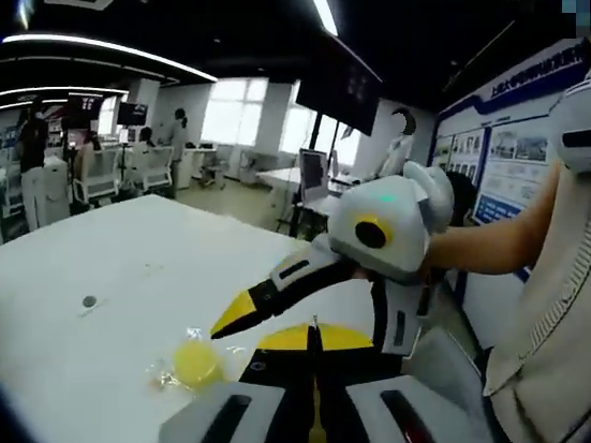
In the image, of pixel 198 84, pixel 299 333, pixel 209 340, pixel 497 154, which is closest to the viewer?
pixel 299 333

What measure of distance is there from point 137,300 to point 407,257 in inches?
21.12

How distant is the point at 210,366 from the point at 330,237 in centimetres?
28.6

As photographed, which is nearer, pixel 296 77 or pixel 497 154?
pixel 497 154

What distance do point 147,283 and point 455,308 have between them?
2.564 meters

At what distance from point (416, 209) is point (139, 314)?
51.8 cm

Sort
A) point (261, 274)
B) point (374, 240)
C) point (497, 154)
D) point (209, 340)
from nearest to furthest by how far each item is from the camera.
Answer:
point (374, 240), point (209, 340), point (261, 274), point (497, 154)

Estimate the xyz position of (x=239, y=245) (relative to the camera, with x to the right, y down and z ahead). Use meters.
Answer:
(-0.196, 0.082, 0.776)

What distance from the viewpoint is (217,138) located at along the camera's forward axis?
5.265 m

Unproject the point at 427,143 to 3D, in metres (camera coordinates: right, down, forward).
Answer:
(2.710, -1.633, 3.927)

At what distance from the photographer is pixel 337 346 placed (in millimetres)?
79

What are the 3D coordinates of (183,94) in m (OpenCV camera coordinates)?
(-3.242, -3.541, 5.148)

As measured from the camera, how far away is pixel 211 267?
0.610m

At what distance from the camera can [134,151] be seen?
2.455 metres

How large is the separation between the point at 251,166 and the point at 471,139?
440.6cm

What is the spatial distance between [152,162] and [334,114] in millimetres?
2658

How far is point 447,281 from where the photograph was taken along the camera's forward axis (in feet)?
7.490

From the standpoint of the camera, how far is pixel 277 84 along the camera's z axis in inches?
184.66

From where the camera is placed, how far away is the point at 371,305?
0.565 metres

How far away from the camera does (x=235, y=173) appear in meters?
5.140

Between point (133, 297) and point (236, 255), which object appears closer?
point (133, 297)

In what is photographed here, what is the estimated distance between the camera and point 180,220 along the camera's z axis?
86.6 cm

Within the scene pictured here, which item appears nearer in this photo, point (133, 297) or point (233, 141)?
point (133, 297)
